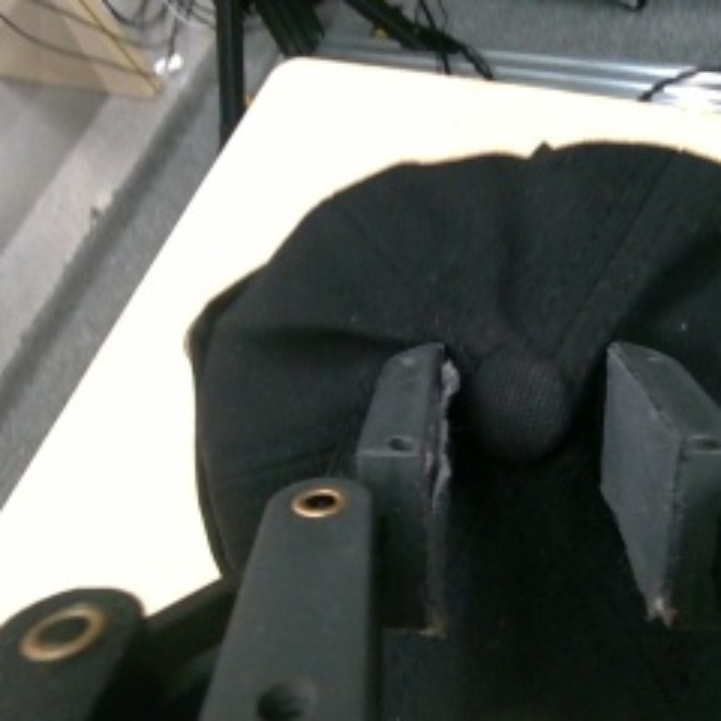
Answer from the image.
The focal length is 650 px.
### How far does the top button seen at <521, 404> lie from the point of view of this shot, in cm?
10.2 centimeters or so.

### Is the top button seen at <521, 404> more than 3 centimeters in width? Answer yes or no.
No.

